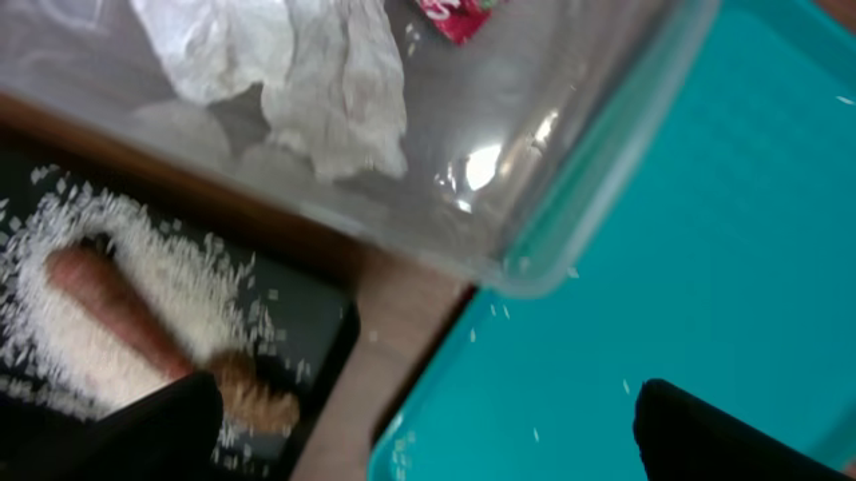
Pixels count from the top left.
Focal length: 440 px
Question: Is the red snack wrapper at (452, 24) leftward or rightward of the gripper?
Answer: Easy: right.

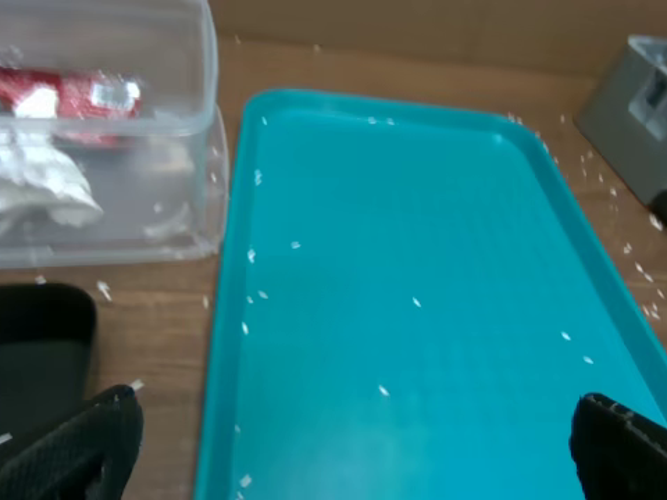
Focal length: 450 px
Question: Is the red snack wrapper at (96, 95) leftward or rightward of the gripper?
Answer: Easy: left.

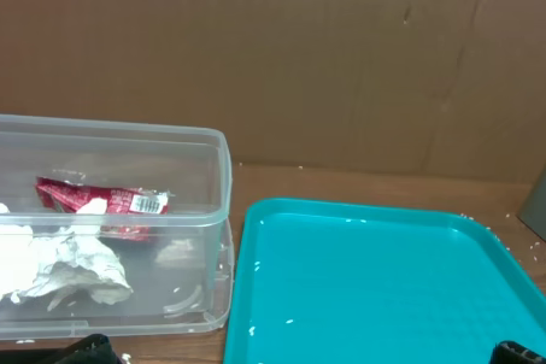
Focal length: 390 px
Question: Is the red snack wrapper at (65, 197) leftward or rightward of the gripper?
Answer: Easy: left.

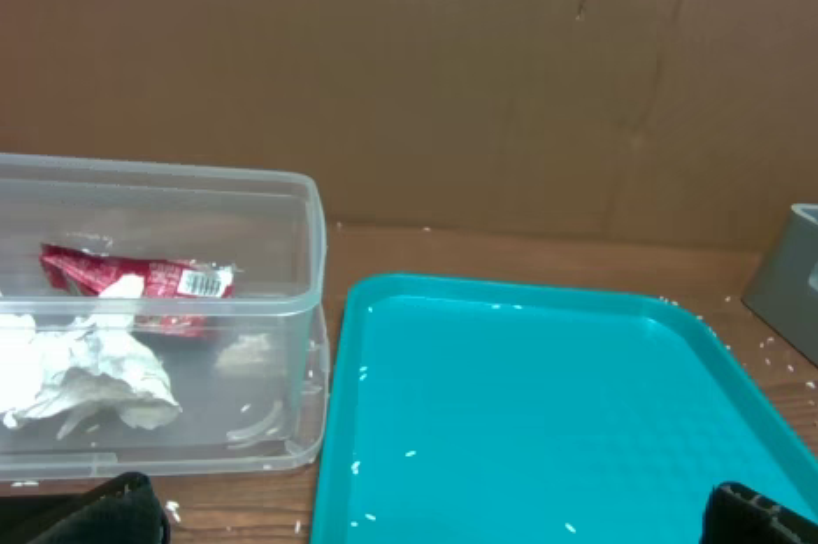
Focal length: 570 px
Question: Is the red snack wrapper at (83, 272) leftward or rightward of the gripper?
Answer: Easy: left.

